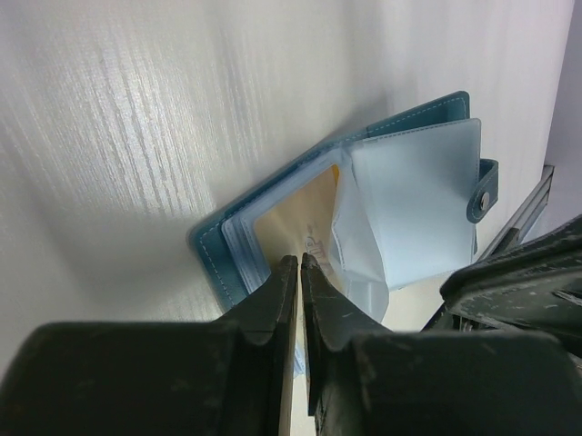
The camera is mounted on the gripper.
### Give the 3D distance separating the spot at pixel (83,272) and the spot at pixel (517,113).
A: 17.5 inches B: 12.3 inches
A

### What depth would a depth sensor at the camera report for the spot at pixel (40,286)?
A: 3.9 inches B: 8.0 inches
A

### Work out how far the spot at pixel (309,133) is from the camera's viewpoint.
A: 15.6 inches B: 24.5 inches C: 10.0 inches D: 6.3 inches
D

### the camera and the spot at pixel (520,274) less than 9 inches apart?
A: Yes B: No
A

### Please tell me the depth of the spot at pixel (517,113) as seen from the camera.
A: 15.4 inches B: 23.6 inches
A

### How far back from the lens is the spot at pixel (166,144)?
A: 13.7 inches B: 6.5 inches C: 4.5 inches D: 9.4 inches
C

